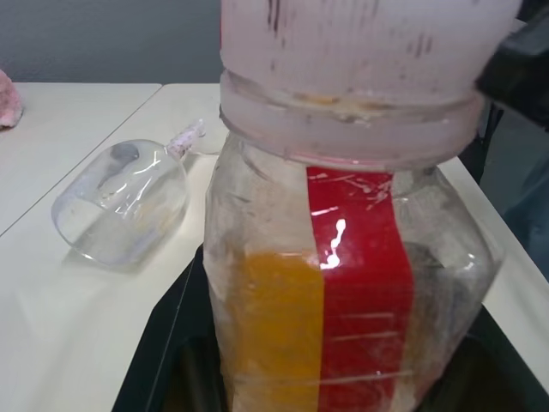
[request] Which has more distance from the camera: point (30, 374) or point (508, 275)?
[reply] point (508, 275)
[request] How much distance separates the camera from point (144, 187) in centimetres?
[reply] 25.0 centimeters
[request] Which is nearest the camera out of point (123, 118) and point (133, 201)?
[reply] point (133, 201)
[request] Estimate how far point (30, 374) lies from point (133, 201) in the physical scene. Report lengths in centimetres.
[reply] 12.0 centimeters
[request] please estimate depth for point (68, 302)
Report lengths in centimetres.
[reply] 21.9 centimeters
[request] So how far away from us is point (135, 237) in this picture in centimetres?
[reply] 25.0 centimeters
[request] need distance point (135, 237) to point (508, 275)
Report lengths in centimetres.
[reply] 26.7 centimeters
